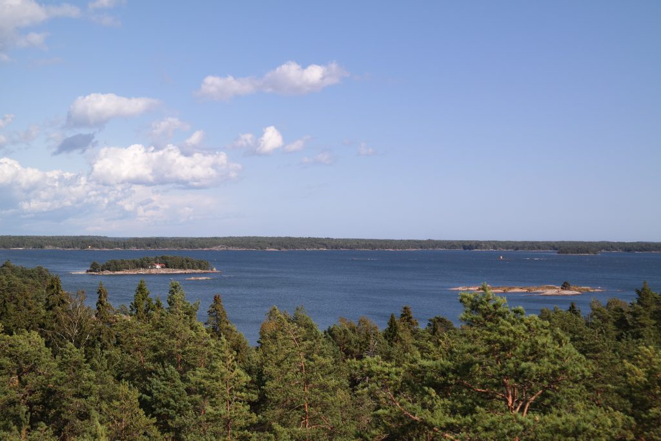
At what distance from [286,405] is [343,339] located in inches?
688

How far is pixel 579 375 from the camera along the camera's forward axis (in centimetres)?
1266

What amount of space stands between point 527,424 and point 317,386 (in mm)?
11413

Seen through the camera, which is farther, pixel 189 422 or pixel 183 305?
pixel 183 305

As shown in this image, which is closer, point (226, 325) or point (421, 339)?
point (421, 339)

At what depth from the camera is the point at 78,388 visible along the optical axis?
853 inches

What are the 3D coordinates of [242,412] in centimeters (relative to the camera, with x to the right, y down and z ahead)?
(-297, 648, 1936)

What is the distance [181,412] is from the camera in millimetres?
20344

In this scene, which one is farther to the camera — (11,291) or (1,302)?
(11,291)

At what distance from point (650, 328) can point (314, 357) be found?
2268 cm

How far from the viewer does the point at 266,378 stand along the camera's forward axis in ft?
76.1

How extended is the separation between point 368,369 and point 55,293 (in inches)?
1509

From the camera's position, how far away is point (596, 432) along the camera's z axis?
11672 mm

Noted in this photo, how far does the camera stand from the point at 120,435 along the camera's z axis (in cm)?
1883

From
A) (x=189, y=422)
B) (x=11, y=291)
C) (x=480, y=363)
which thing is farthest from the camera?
(x=11, y=291)

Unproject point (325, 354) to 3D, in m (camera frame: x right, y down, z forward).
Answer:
(-0.28, 6.93, 29.81)

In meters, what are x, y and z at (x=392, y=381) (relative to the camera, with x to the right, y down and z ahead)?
(1.59, 4.13, 14.78)

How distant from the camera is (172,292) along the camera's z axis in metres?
39.7

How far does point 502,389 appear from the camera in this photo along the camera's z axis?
1374cm

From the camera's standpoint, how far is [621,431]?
12.8 metres

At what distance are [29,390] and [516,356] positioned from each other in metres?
18.4

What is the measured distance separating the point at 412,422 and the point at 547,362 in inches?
148

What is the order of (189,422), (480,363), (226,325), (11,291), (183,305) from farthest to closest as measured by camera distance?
1. (11,291)
2. (226,325)
3. (183,305)
4. (189,422)
5. (480,363)
